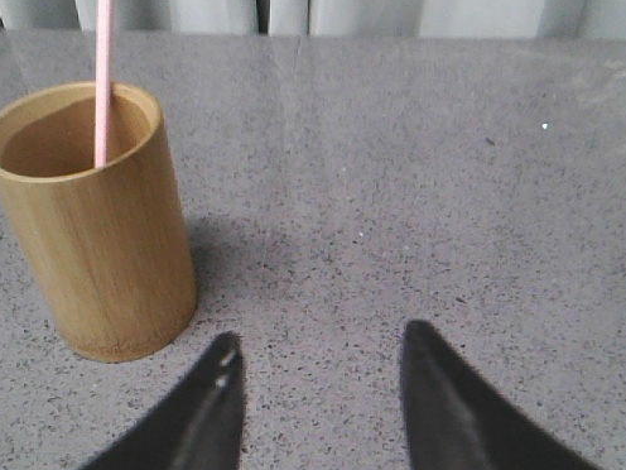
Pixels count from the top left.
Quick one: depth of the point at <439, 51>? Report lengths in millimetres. approx. 611 millimetres
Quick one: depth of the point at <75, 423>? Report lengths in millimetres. approx. 319 millimetres
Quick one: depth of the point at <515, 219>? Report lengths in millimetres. approx. 428 millimetres
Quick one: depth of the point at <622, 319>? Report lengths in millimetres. approx. 365 millimetres
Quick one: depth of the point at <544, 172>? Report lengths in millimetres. approx. 466 millimetres
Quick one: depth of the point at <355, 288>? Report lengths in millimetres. approx. 383 millimetres
